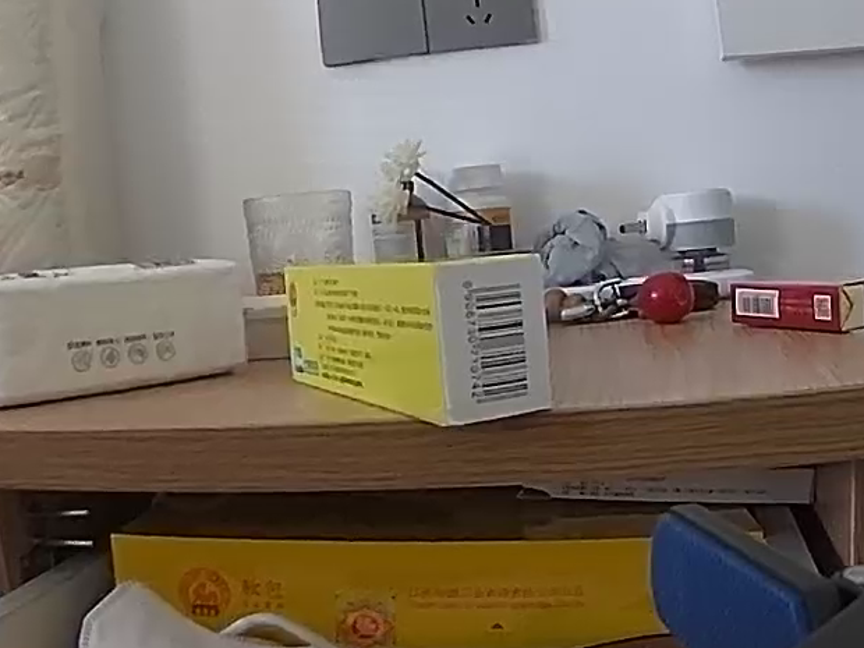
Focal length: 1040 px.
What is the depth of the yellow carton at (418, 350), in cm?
35.1
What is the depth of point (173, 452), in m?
0.38
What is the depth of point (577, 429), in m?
0.34
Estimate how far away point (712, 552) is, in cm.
10.9
